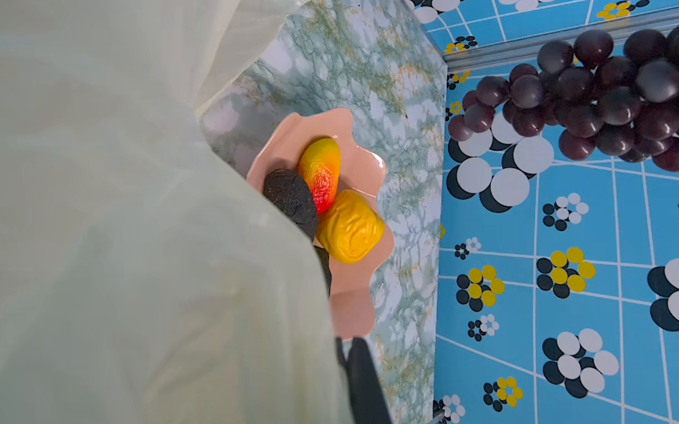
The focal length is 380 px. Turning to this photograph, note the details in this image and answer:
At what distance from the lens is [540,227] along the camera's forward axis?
0.759 m

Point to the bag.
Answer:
(46, 179)

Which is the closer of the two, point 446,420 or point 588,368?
point 588,368

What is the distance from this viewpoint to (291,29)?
0.420 meters

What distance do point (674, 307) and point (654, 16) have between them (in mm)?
484

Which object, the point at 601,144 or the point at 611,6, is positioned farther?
the point at 611,6

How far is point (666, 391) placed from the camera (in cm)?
64.0

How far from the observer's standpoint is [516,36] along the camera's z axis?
77.1 centimetres

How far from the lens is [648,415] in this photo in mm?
651

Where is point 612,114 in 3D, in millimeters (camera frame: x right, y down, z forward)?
(147, -49, 194)

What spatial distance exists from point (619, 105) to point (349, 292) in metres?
0.343

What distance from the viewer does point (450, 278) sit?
84.7 cm

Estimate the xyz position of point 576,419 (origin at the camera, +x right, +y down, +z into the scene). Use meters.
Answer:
(0.405, 0.323, 0.705)

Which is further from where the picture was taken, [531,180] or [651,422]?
[531,180]

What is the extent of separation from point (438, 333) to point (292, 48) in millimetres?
652

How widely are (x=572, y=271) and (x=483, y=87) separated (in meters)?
0.625

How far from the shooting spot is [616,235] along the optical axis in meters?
0.690

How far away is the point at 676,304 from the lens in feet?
2.094
